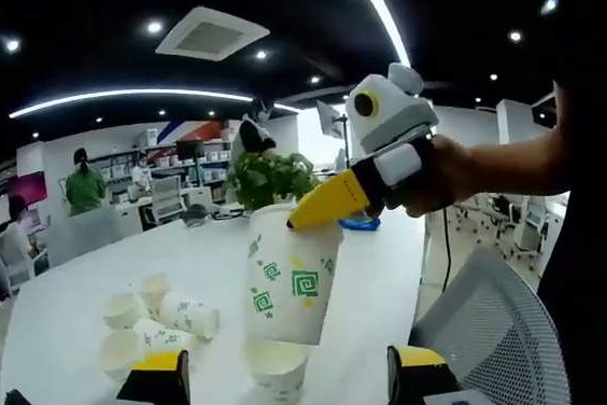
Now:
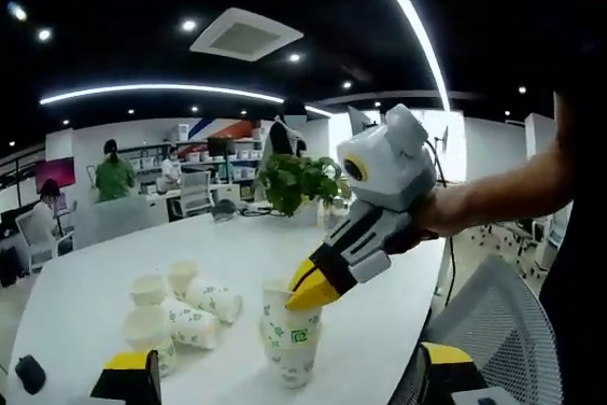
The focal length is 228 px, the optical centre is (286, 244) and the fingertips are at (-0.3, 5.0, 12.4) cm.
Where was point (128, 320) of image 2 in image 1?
[104, 346]
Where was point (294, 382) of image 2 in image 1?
[285, 404]
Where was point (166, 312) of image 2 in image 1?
[140, 336]
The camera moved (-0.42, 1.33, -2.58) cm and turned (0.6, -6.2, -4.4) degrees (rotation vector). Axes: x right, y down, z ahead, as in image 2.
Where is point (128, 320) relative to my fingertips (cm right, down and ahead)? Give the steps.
Match in image 1: (104, 346)
Lens distortion: too large to triangulate
Estimated depth ≈ 24.0 cm
Right of the camera ≈ -21.2 cm
Down from the camera ≈ 10.3 cm
Offset = (right, down, depth) - fingertips = (-21.2, 10.3, 24.0) - (-0.3, 5.0, 12.4) = (-20.9, 5.3, 11.6) cm
Between the fingers? no
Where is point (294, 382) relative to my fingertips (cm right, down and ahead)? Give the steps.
Match in image 1: (285, 404)
Lens distortion: too large to triangulate
Estimated depth ≈ 23.8 cm
Right of the camera ≈ 1.0 cm
Down from the camera ≈ 16.8 cm
Offset = (right, down, depth) - fingertips = (1.0, 16.8, 23.8) - (-0.3, 5.0, 12.4) = (1.3, 11.8, 11.4) cm
Between the fingers? no
